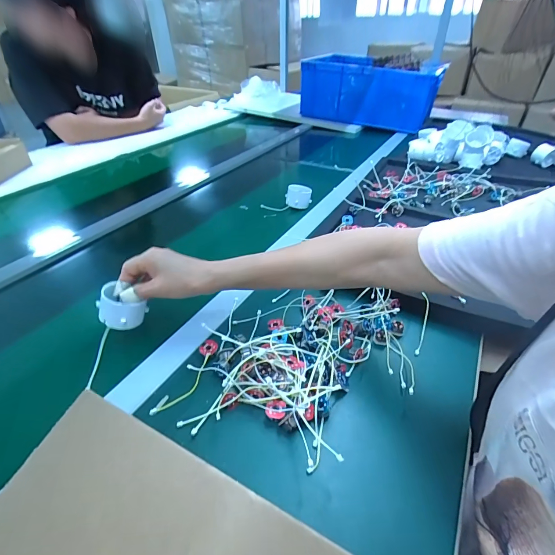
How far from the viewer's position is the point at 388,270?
0.342 m

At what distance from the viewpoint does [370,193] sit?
2.322ft

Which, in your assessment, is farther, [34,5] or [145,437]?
[34,5]

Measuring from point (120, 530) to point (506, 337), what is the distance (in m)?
0.456

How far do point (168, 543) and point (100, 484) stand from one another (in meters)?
0.066

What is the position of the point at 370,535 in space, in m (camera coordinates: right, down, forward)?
(0.074, 0.205, 0.261)

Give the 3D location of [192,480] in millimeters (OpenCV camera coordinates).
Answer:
(-60, 141, 229)

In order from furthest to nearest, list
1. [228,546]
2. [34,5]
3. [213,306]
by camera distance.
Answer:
1. [34,5]
2. [213,306]
3. [228,546]

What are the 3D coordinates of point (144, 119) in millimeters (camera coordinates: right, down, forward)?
(-494, -586, 1220)

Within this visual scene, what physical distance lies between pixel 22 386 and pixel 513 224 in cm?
83.0

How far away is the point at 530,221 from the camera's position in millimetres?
225

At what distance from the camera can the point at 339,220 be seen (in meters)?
0.605

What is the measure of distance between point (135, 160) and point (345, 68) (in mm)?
790

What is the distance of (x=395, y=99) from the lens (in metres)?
1.125

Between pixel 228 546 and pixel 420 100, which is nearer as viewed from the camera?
pixel 228 546

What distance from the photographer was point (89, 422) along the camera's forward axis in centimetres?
25.6

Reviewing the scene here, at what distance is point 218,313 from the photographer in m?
0.443

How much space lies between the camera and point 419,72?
111.4 cm

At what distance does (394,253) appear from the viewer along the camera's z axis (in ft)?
1.120

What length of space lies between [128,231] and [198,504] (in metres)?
0.615

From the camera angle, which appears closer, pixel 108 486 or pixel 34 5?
pixel 108 486

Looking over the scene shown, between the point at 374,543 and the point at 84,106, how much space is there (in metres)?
1.447

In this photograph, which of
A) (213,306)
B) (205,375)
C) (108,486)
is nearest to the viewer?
(108,486)
